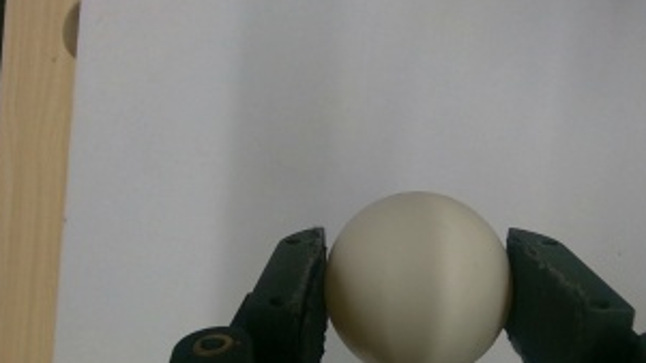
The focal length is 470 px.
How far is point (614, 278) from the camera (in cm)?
26.0
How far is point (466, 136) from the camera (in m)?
0.279
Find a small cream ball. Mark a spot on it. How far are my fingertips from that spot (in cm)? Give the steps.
Where the fingertips would meet: pixel (415, 267), depth ≈ 11.4 cm
Small cream ball: pixel (417, 299), depth ≈ 7.9 cm
Ahead = object depth - fingertip depth = 7.9 - 11.4 = -3.5 cm
Right of the fingertips ≈ -0.3 cm
Down from the fingertips ≈ 0.3 cm
Straight-line distance = √(ahead² + right² + down²) = √((-3.5)² + (-0.3)² + 0.3²) = 3.5 cm
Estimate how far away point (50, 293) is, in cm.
37.2
